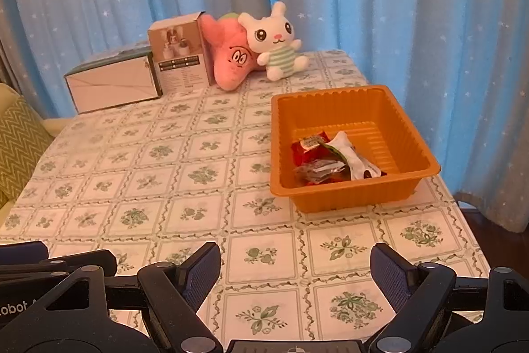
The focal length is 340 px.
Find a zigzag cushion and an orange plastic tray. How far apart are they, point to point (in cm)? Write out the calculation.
Zigzag cushion: at (10, 147), depth ≈ 103.0 cm
Orange plastic tray: at (369, 115), depth ≈ 60.9 cm
Offset in the image plane ≈ 134.1 cm
Depth offset = 103.0 - 60.9 = 42.1 cm
Distance = √(offset in the image plane² + depth offset²) = √(134.1² + 42.1²) = 140.6 cm
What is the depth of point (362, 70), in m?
1.044
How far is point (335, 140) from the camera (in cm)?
51.2
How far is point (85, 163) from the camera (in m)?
0.605
